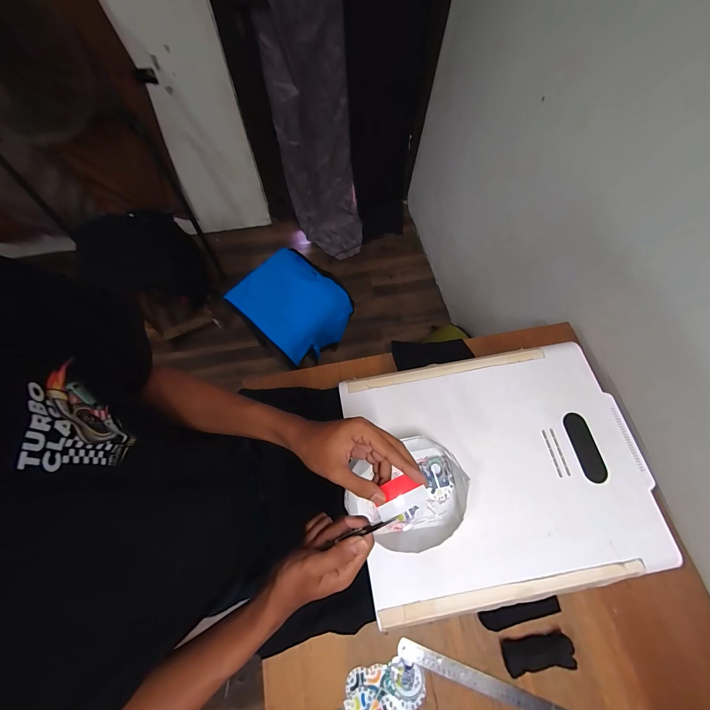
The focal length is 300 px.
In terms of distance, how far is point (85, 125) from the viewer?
1.063 metres

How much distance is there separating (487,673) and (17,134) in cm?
206.7

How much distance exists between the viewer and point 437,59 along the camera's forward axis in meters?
1.526

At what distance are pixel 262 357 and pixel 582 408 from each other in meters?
1.354

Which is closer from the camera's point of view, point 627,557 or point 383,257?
point 627,557

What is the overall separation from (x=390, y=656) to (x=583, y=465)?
0.510 metres

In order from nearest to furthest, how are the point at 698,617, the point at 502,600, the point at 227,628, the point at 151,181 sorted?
the point at 227,628 → the point at 502,600 → the point at 698,617 → the point at 151,181

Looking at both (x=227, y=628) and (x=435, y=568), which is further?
(x=435, y=568)

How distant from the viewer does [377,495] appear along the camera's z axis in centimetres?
34.3

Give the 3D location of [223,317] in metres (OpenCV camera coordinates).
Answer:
(-0.720, -0.207, 1.651)

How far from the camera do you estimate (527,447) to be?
1.804ft

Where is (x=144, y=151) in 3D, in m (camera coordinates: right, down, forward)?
(-0.809, -0.784, 1.164)

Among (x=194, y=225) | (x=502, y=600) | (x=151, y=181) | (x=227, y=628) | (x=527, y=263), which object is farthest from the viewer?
(x=194, y=225)

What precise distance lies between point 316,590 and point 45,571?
47.2cm

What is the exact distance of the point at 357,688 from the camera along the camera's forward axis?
55.5cm

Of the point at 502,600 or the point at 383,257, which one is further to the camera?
the point at 383,257

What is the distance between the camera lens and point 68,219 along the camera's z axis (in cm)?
139.9

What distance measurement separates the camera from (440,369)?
611 millimetres

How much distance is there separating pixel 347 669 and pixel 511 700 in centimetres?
30.0

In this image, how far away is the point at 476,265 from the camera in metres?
1.714

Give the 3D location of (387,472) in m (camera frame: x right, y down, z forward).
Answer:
(0.039, 0.143, 0.368)

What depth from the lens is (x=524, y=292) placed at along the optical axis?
1614mm

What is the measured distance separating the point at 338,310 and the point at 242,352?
690mm
